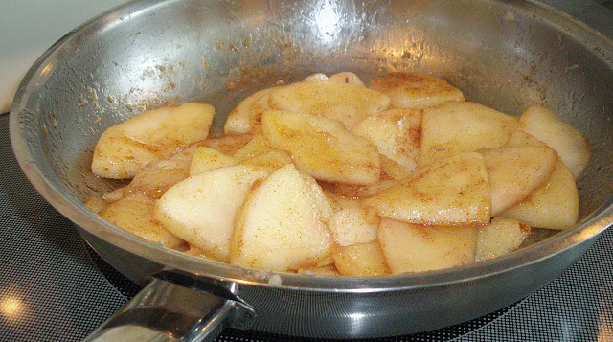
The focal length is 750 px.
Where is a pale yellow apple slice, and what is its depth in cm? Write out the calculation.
Location: (439, 194)
Opposite edges: (365, 206), (487, 185)
Span in the image = √((487 - 365)² + (206 - 185)²) = 124 px
Actual span ≈ 5.4 cm
Distance from the camera = focal length × actual span / span in the image = 750 × 5.4 / 124 = 32.7 cm
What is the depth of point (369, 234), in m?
0.327
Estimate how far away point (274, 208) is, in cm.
31.8
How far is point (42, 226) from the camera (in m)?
0.370
